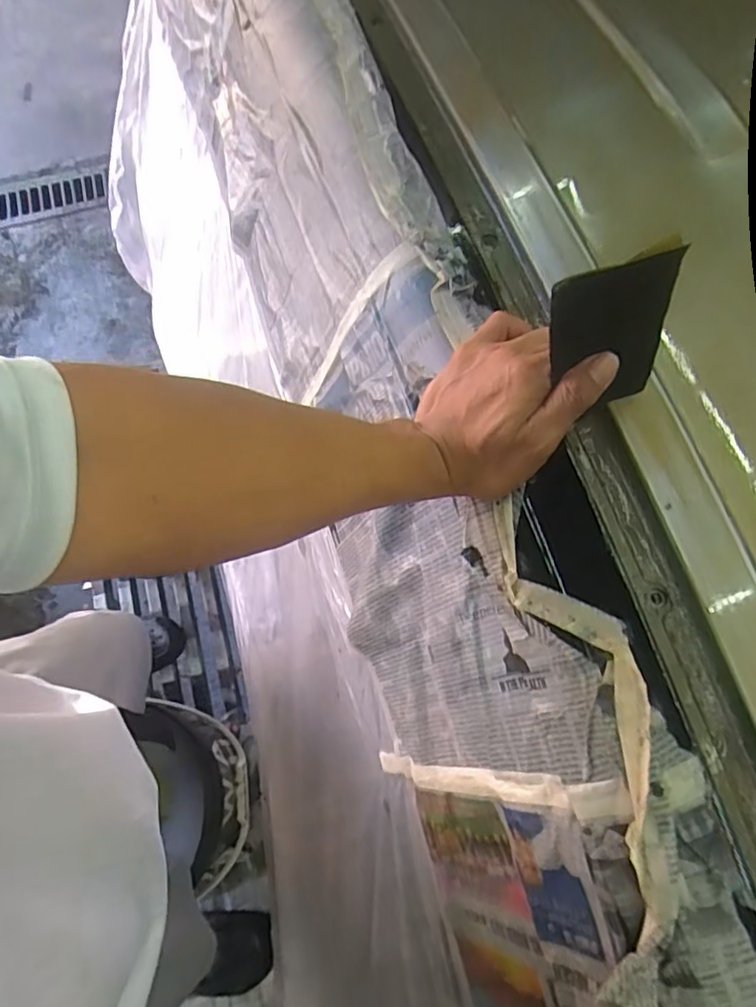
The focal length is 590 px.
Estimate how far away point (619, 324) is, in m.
0.325
